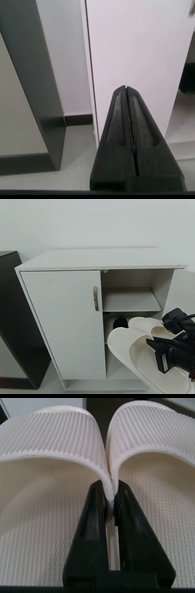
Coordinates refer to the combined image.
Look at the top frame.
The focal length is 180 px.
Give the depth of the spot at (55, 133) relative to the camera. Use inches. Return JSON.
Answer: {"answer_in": 28.6}
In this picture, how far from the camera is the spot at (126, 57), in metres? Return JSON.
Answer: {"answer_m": 0.427}
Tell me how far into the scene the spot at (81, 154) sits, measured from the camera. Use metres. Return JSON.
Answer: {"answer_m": 0.819}
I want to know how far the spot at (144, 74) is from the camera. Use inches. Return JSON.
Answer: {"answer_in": 18.2}
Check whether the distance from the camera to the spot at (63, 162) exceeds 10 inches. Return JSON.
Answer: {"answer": true}
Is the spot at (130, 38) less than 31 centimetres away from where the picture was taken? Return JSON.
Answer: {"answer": false}
